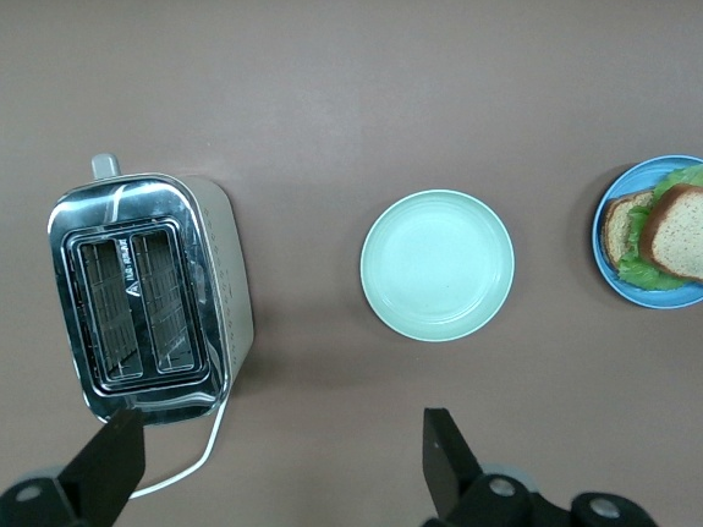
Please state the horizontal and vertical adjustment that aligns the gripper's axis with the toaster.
15.5cm to the left; 0.4cm up.
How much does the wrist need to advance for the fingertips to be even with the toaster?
~30.8cm.
